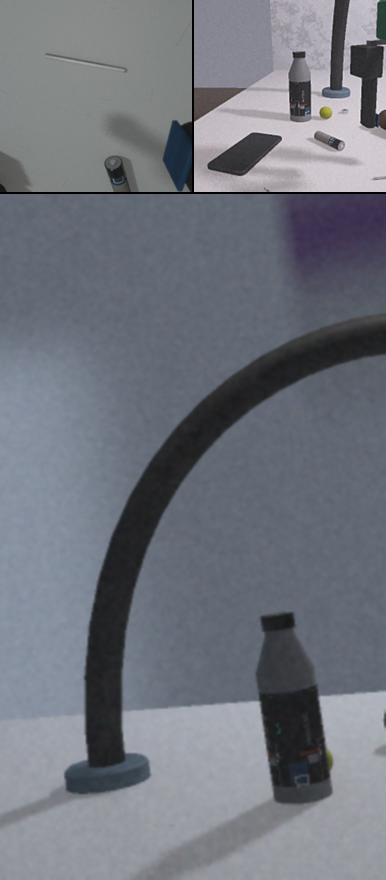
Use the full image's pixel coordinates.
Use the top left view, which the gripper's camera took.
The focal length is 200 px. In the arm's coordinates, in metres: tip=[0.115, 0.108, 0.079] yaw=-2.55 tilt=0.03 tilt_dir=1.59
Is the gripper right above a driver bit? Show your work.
Driver bit: at (85, 62)
Spot straight below the gripper: (80, 70)
Offset right in the image ≈ 0.004 m
Offset up in the image ≈ 0.008 m
Image right, in the arm's axes = (cos(yaw), sin(yaw)) = (cos(-2.55), sin(-2.55)) = (-0.830, -0.558)
Image up, in the arm's axes = (-sin(yaw), cos(yaw)) = (0.558, -0.830)
Move = offset right × image right + offset up × image up = 0.004 × (-0.830, -0.558) + 0.008 × (0.558, -0.830) = (0.001, -0.009) m
Target = tip + move = (0.115, 0.108) + (0.001, -0.009) = (0.116, 0.099) m
Length of the move = √(0.001² + (-0.009)²) = 0.009 m
Lined up (within 0.02 m)? 0.009 < 0.02, so yes
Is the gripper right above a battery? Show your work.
Battery: at (116, 174)
Spot straight below the gripper: (80, 70)
Offset right in the image ≈ 0.036 m
Offset up in the image ≈ -0.105 m
Image right, in the arm's axes = (cos(yaw), sin(yaw)) = (cos(-2.55), sin(-2.55)) = (-0.830, -0.558)
Image up, in the arm's axes = (-sin(yaw), cos(yaw)) = (0.558, -0.830)
Move = offset right × image right + offset up × image up = 0.036 × (-0.830, -0.558) + (-0.105) × (0.558, -0.830) = (-0.088, 0.067) m
Target = tip + move = (0.115, 0.108) + (-0.088, 0.067) = (0.027, 0.175) m
Length of the move = √((-0.088)² + 0.067²) = 0.111 m
Lined up (within 0.02 m)? 0.111 ≥ 0.02, so no
